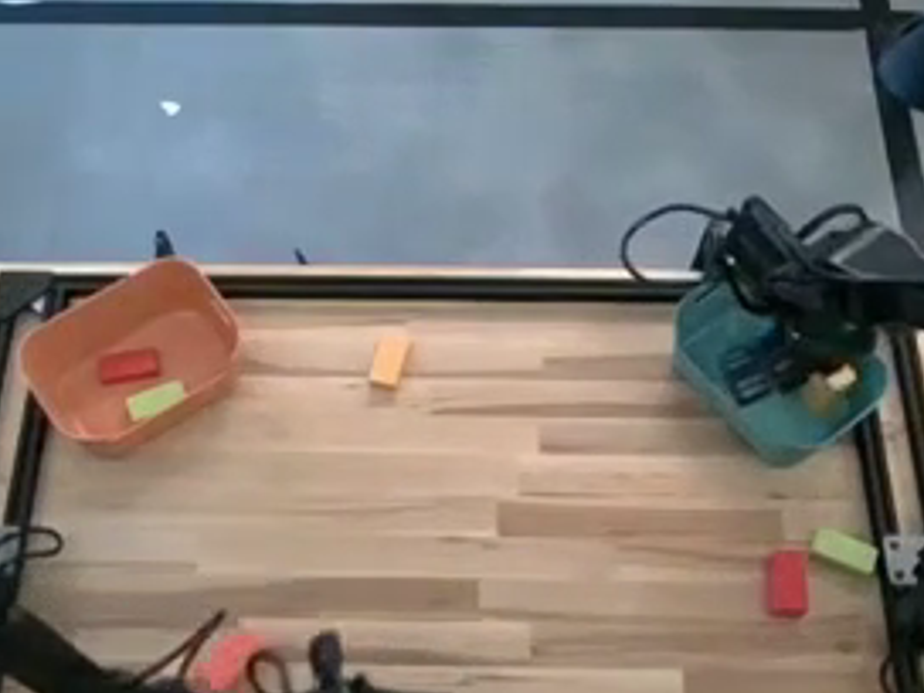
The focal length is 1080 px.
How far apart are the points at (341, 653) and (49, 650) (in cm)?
21.2
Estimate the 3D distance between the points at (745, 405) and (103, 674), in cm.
61.8
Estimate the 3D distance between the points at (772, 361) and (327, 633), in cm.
49.2
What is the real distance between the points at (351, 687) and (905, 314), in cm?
49.7
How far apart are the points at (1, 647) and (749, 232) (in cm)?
66.2
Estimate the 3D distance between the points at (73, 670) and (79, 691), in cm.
1.6
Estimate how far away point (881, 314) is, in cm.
81.3
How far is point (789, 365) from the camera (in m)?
1.009
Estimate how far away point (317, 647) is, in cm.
81.7
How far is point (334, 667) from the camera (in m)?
0.810
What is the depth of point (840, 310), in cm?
83.7
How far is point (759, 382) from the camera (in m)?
1.003
